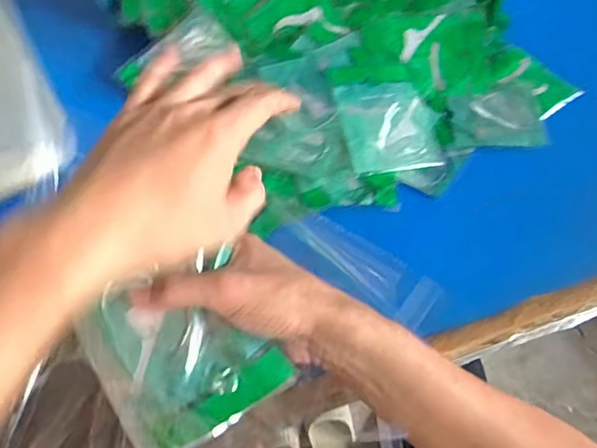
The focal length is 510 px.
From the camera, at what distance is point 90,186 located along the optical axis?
24.0 centimetres

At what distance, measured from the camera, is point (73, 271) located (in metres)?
0.23

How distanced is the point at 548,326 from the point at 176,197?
1.255ft

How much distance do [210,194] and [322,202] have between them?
0.874 ft

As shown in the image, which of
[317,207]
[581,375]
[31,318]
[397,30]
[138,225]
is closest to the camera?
[31,318]

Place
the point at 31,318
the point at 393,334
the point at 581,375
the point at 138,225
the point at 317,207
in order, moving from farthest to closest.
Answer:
the point at 581,375
the point at 317,207
the point at 393,334
the point at 138,225
the point at 31,318

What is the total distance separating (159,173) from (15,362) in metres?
0.10

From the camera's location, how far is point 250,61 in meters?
0.57

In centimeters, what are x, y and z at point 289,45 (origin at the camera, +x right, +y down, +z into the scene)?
(-1.0, -21.1, 58.9)

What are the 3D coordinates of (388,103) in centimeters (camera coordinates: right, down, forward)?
(9.9, -13.2, 54.6)

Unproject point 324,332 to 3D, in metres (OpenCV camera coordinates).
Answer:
(0.017, 0.068, 0.322)

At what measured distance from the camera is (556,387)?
1.08 m

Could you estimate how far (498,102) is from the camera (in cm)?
58.5

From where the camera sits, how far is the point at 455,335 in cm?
44.9

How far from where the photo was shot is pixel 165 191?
0.25m

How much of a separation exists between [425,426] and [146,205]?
0.22m

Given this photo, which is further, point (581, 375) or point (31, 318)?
point (581, 375)

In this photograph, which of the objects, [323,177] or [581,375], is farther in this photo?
[581,375]

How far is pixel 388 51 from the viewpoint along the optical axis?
1.943ft

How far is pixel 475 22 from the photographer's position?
595 mm

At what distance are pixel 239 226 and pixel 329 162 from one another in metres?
0.26

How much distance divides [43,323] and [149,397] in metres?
0.12

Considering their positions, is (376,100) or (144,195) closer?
(144,195)
